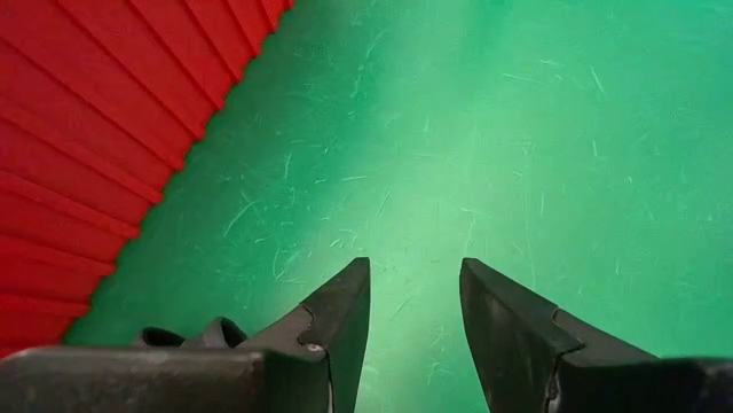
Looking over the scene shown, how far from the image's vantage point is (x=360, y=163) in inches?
10.90

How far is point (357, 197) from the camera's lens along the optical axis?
0.871 ft

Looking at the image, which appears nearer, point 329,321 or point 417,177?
point 329,321

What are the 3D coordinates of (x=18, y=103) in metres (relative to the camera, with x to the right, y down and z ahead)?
(-0.180, -0.055, 0.189)

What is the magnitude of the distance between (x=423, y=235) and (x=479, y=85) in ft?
0.424

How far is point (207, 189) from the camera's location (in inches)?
11.55

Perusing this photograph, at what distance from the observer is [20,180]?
19.9 cm

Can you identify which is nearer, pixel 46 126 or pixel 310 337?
pixel 310 337

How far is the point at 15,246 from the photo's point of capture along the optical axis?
0.675 ft

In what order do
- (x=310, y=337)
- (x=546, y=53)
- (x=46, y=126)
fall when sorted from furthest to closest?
1. (x=546, y=53)
2. (x=46, y=126)
3. (x=310, y=337)

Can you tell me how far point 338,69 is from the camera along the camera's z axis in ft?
1.044

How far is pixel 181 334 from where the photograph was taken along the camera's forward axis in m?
0.252

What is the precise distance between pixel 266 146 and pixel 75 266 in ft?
0.507

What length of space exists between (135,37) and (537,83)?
0.914ft

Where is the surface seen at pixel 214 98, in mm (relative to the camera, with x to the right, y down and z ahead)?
(-132, -96, 315)

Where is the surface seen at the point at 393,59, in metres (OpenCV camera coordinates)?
(0.020, -0.127, 0.312)

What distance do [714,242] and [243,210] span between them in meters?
0.302

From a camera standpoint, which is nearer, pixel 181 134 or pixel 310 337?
pixel 310 337

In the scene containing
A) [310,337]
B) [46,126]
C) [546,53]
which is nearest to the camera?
[310,337]

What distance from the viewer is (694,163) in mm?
230

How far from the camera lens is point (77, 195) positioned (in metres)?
0.233

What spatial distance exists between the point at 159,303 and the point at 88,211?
0.254 feet

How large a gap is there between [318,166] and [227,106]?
112 millimetres
